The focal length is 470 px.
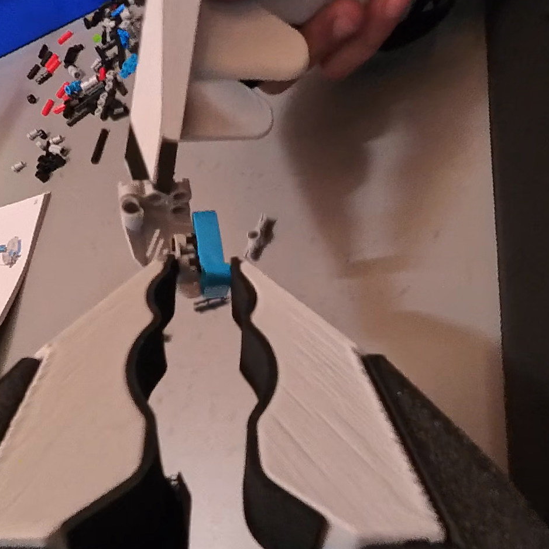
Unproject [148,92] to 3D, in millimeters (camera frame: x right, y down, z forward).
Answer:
(-42, -57, 149)

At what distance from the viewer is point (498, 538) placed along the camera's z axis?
2.57 inches

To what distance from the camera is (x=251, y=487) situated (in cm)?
7.9

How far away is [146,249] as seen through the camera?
0.154m

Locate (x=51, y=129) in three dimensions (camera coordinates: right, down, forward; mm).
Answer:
(-195, -123, 388)

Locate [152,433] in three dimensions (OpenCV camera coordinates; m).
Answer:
(-0.021, 0.027, 0.074)

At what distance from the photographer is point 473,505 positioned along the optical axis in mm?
69

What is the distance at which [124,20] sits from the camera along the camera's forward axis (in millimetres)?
413

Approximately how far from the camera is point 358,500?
0.068 metres

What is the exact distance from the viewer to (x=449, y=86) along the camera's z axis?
24.8 centimetres

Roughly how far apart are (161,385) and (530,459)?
0.498 feet

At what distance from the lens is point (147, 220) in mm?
152

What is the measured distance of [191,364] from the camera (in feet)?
0.736
